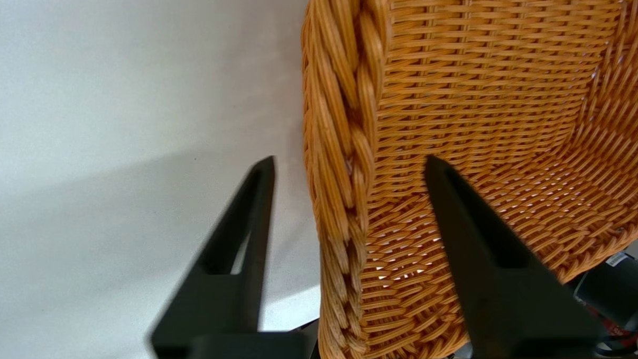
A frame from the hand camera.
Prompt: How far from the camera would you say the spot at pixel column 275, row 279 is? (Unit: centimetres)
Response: 21.2 centimetres

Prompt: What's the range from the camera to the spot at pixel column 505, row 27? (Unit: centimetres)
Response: 18.3 centimetres

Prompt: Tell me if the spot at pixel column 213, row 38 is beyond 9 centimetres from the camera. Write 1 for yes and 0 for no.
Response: 1

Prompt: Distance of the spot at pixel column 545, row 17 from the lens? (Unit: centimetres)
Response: 19.2 centimetres

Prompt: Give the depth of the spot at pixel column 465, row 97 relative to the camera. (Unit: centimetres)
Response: 19.4 centimetres

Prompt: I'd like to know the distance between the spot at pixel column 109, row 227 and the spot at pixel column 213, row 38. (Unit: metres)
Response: 0.092 metres

